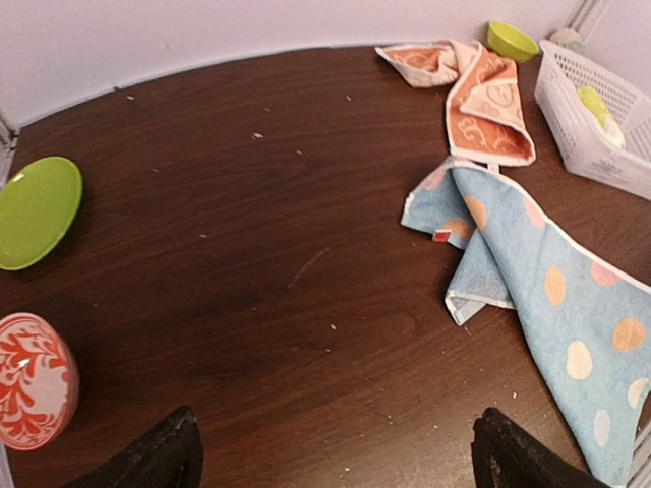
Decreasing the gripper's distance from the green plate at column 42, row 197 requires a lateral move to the left.
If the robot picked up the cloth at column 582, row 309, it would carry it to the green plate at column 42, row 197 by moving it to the left in the frame.
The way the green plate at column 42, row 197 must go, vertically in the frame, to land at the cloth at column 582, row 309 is down.
